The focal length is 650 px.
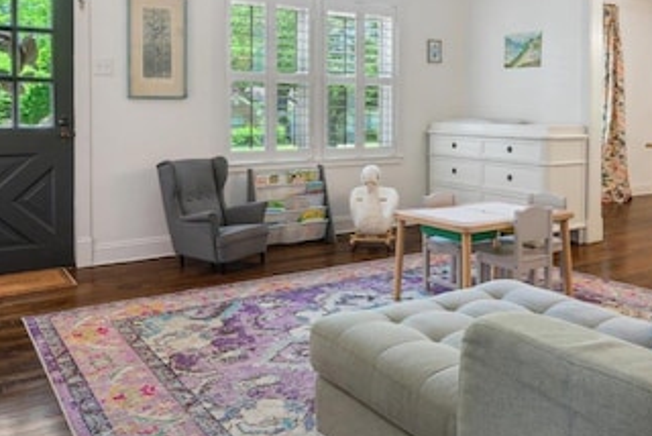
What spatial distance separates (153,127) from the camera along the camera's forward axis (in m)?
4.92

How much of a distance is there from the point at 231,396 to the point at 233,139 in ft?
9.95

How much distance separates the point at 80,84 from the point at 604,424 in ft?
14.5

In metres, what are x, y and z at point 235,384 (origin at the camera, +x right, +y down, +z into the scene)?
(-0.36, 0.66, 2.70)

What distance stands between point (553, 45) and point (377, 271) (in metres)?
2.71

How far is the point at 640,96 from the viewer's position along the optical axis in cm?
834

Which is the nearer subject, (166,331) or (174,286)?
(166,331)

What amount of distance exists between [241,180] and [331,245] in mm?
919

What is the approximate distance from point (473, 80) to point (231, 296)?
376cm

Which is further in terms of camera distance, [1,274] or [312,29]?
[312,29]

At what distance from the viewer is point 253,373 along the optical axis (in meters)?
2.80

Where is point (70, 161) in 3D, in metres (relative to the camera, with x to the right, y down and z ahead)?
(-1.79, -0.41, 4.61)

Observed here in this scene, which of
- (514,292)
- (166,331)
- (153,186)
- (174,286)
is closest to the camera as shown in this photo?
(514,292)

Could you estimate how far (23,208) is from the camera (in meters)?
4.49

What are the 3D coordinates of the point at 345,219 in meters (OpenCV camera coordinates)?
(0.18, 0.00, 5.91)

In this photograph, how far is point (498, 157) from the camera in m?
5.54

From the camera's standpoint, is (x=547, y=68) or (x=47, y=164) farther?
(x=547, y=68)

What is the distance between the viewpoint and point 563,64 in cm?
547

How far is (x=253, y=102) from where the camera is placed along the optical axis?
5.36 metres

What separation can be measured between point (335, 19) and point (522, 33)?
1.76m

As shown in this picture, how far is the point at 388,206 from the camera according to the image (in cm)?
520

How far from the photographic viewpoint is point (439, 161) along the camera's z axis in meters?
6.22

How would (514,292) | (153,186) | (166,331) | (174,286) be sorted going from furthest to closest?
(153,186)
(174,286)
(166,331)
(514,292)
